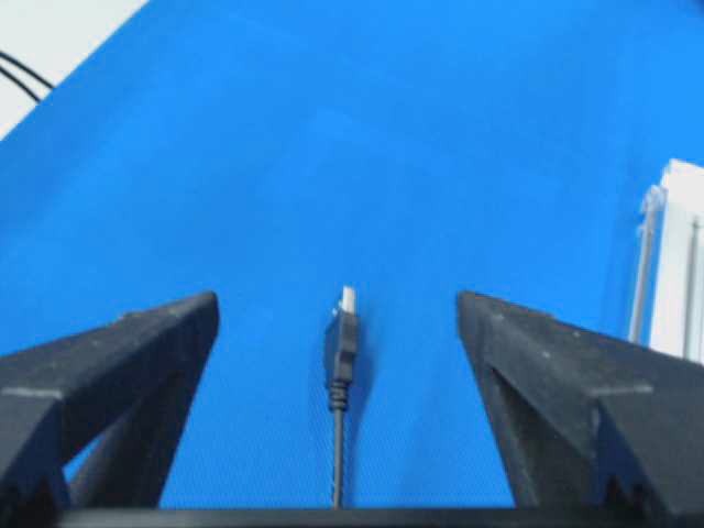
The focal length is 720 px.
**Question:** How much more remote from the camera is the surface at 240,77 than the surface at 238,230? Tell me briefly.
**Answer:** I'd say 6.4 centimeters.

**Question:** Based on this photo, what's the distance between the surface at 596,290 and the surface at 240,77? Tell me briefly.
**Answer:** My estimate is 20.7 centimeters.

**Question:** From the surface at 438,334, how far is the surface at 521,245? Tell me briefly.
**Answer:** 6.6 centimeters or so.

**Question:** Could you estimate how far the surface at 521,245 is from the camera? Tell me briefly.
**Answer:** Somewhere near 32.1 centimeters.

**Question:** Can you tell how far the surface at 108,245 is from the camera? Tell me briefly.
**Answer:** The depth is 29.5 centimeters.

